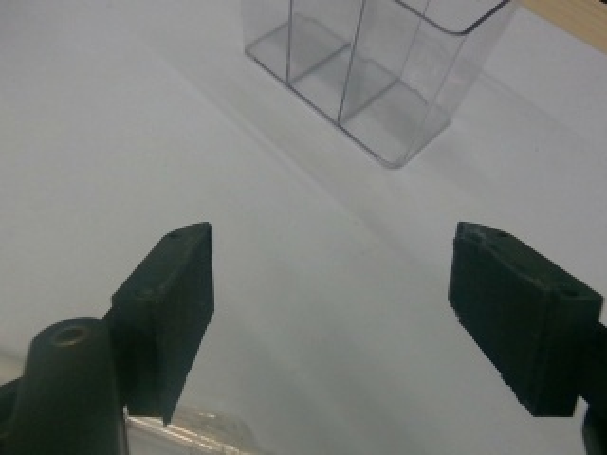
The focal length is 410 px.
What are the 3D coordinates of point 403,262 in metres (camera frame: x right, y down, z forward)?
(0.048, 0.017, 0.202)

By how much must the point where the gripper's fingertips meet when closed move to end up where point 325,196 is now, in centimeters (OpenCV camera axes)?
(0.5, -2.3, 10.4)

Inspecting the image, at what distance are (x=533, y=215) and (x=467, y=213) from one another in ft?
0.120

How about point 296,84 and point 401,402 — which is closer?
point 401,402

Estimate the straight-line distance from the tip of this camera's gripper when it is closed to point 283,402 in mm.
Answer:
87

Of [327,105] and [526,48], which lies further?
[526,48]

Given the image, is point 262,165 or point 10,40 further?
point 10,40

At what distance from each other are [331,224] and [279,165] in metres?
0.044

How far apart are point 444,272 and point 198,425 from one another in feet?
0.425

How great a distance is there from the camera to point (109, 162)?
0.707 feet

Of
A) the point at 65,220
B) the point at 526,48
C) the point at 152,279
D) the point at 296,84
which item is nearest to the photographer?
the point at 152,279

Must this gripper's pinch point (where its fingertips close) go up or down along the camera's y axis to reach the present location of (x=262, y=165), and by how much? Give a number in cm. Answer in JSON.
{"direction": "up", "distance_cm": 4.0}

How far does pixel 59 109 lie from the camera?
0.751 ft

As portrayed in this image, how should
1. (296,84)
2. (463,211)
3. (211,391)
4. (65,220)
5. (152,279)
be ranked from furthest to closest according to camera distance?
1. (296,84)
2. (463,211)
3. (65,220)
4. (211,391)
5. (152,279)

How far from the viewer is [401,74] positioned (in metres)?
0.183

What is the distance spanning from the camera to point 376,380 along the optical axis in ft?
0.576

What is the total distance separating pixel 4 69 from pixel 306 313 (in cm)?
23.0

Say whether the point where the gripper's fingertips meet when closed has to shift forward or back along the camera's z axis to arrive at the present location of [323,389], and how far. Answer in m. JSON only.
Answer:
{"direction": "forward", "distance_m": 0.059}

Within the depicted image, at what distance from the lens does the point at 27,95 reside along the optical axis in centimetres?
23.1

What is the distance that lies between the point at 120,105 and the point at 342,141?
0.423 feet

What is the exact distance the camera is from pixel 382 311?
190mm

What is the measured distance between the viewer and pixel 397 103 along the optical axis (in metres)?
0.196

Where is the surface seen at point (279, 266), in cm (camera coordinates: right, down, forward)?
(-1.1, 1.8, 19.6)

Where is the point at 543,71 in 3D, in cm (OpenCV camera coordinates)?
(15.8, -10.3, 27.3)

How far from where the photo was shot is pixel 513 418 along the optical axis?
6.83 inches

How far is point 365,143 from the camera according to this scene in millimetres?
231

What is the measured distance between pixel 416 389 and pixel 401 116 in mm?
125
